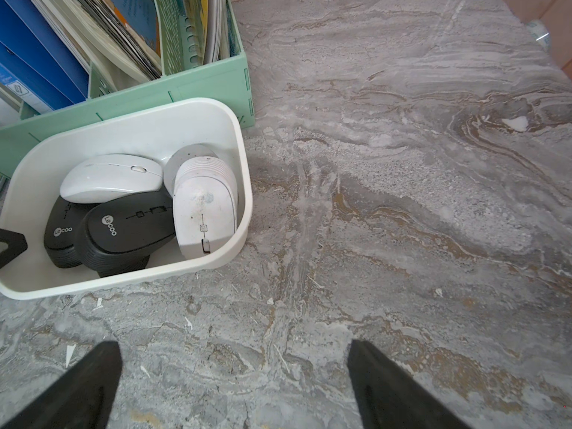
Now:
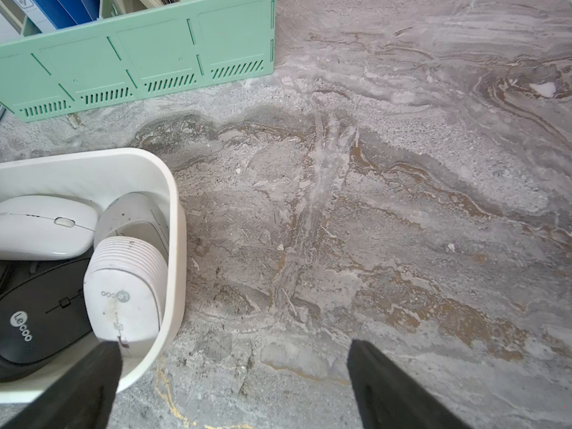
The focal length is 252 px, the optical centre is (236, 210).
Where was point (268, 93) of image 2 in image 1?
[251, 145]
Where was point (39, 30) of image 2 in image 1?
[36, 111]
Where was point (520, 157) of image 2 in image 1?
[499, 194]
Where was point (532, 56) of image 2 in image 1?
[502, 91]
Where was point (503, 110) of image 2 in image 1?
[478, 147]
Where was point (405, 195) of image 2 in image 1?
[389, 240]
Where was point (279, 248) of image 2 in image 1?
[269, 302]
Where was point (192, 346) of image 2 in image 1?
[188, 410]
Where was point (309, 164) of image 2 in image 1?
[294, 213]
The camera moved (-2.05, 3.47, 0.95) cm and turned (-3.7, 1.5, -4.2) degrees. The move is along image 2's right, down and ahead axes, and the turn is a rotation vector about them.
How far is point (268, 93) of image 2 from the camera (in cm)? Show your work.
In image 1: (251, 145)
Lens distortion: small, but non-square pixels can throw off triangulation
Depth ~ 29.5 cm
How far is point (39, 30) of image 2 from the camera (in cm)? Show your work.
In image 1: (36, 111)
Lens distortion: small, but non-square pixels can throw off triangulation
Depth ~ 26.2 cm
